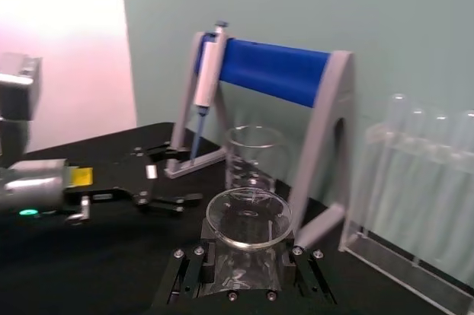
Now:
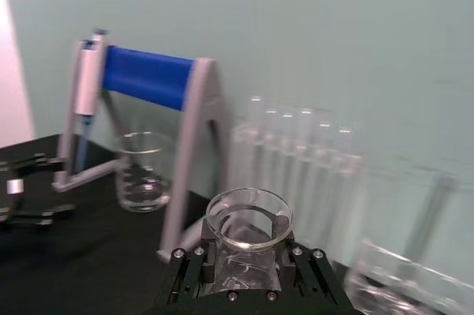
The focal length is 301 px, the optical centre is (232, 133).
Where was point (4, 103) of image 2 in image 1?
[116, 92]
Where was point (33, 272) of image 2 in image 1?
[157, 252]
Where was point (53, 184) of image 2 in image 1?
[165, 170]
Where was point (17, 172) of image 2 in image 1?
[150, 158]
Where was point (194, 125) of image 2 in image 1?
[325, 122]
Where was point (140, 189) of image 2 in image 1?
[246, 182]
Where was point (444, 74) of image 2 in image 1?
out of view
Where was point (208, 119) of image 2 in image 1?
[338, 117]
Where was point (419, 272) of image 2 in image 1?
out of view
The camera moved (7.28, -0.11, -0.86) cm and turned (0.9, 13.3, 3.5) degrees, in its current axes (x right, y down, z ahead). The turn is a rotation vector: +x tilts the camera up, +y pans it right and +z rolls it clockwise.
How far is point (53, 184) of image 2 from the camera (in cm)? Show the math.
In image 1: (165, 170)
Lens distortion: small
Corrected for the turn = (165, 170) rotated by (-0.9, -13.3, -3.5) degrees = (89, 185)
Shift in x = 89 - 53 = 36 px
Pixels from centre = 89 - 232 = -143 px
Depth = (focal length * move right - pixels from centre * move ahead) / shift = (301 * 7.28 - (-143) * (-0.86)) / 36 = (2191.28 - 122.98) / 36 = 2068.3 / 36 = 57.5 cm
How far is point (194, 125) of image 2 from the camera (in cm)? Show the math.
In image 1: (325, 122)
Lens distortion: small
Corrected for the turn = (325, 122) rotated by (-0.9, -13.3, -3.5) degrees = (252, 124)
Shift in x = 252 - 194 = 58 px
Pixels from centre = 252 - 232 = 20 px
Depth = (focal length * move right - pixels from centre * move ahead) / shift = (301 * 7.28 - 20 * (-0.86)) / 58 = (2191.28 - (-17.2)) / 58 = 2208.48 / 58 = 38.1 cm
